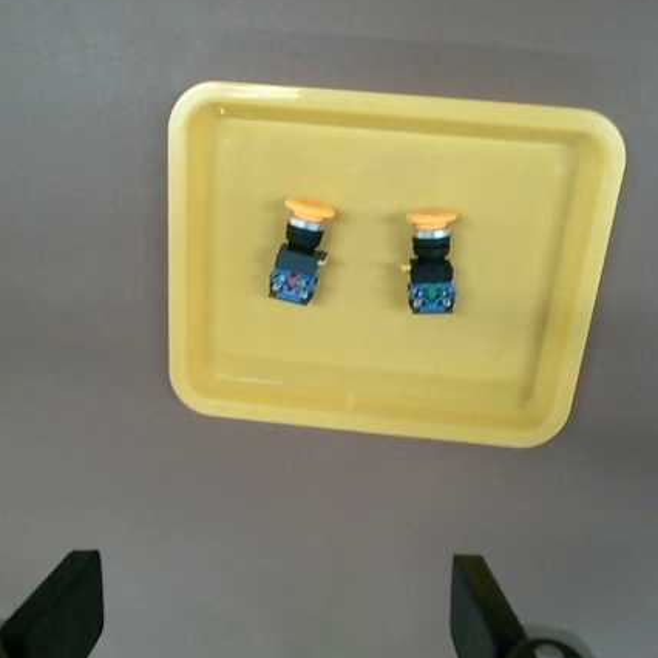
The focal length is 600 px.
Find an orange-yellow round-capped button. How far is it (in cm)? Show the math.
Location: (314, 210)
Edges: (285, 206), (334, 214)
Size in the image = sqrt((334 - 285)^2 + (214 - 206)^2) = 50 px
True size: about 3.7 cm
Depth = focal length * true size / size in the image = 600 * 3.7 / 50 = 44.4 cm
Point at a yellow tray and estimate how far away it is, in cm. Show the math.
Location: (482, 373)
Edges: (169, 246), (599, 282)
Size in the image = sqrt((599 - 169)^2 + (282 - 246)^2) = 432 px
True size: about 33.3 cm
Depth = focal length * true size / size in the image = 600 * 33.3 / 432 = 46.2 cm
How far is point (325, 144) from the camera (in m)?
0.466
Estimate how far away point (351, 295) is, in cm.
50.2
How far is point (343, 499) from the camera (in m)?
0.561
